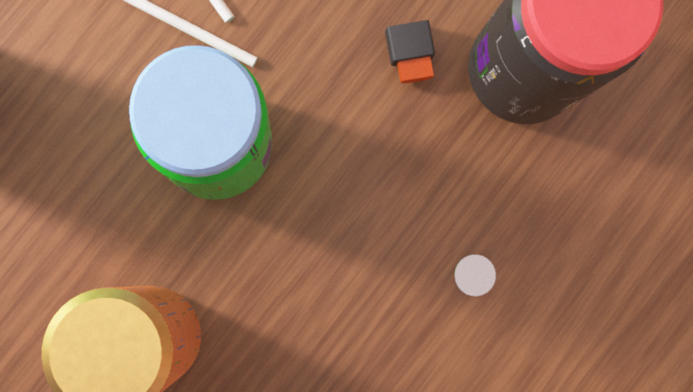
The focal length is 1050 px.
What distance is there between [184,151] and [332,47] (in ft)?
0.50

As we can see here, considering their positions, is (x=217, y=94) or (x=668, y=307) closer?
(x=217, y=94)

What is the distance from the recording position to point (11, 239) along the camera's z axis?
21.90 inches

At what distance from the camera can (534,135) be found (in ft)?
1.88

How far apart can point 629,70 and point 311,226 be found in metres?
0.20

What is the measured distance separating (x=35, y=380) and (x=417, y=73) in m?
0.26

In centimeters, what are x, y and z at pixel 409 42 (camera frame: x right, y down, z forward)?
(3.3, -8.2, 55.9)

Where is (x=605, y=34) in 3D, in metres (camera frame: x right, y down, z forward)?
(0.107, -0.067, 0.433)

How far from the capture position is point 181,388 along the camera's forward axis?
1.818 feet

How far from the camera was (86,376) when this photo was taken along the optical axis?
421mm

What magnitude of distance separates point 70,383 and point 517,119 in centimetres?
27.0

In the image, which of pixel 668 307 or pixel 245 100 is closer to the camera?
pixel 245 100

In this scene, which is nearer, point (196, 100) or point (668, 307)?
point (196, 100)

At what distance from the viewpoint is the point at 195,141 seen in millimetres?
447

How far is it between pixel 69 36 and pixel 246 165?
0.16 metres

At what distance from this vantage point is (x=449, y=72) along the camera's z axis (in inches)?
22.61

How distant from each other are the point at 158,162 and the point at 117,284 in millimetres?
132

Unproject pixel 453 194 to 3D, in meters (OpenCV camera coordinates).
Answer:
(0.059, -0.001, 0.569)

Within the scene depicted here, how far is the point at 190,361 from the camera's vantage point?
52.2cm

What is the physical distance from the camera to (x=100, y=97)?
0.56m

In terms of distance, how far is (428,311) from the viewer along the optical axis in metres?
0.56

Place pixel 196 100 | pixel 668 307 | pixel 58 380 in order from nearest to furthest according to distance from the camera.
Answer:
pixel 58 380 → pixel 196 100 → pixel 668 307

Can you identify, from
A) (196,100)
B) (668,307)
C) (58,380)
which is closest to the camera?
(58,380)
